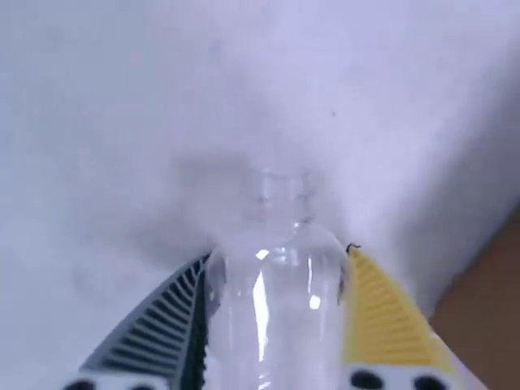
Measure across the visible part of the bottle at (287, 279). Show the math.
True size ≈ 4.4 cm
Edges: (205, 279), (344, 279)
Apparent size = 344 − 205 = 139 px
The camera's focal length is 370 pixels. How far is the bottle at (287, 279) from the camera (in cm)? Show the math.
Depth = focal length × true size / apparent size = 370 × 4.4 / 139 = 11.7 cm
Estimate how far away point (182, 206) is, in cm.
11.6
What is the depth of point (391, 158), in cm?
11.8
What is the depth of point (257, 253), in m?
0.114
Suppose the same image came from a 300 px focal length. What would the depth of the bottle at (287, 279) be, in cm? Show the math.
Depth = focal length × true size / apparent size = 300 × 4.4 / 139 = 9.5 cm
